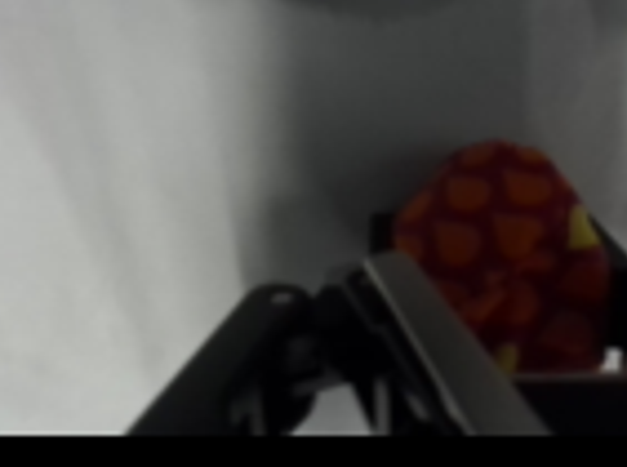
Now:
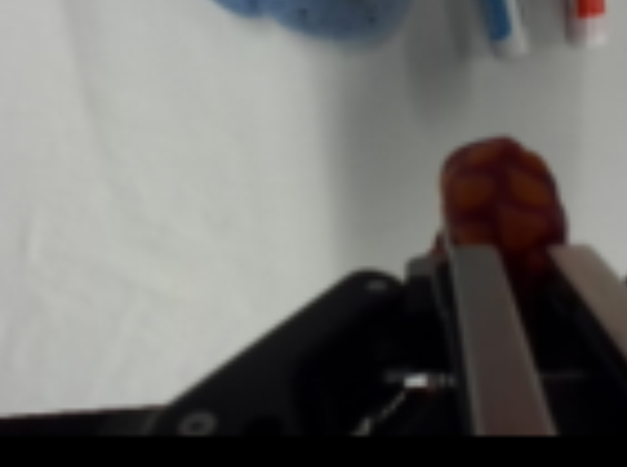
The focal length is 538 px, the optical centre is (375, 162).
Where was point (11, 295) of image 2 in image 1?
out of view
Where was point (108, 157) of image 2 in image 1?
out of view
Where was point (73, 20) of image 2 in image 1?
out of view
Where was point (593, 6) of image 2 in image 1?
out of view
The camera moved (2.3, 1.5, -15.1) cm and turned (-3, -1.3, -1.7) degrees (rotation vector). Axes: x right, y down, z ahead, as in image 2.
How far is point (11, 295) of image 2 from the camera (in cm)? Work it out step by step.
Match in image 1: out of view, so can't triangulate
Depth ~ 35.0 cm
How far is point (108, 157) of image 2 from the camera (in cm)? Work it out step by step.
Match in image 1: out of view, so can't triangulate
Depth ~ 31.9 cm
